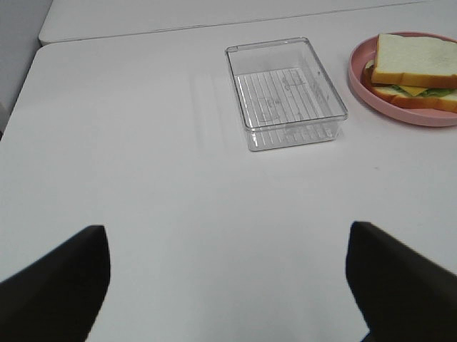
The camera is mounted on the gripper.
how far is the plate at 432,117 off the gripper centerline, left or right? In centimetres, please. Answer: 27.6 cm right, more or less.
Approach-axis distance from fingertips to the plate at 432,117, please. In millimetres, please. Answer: Approx. 350 mm.
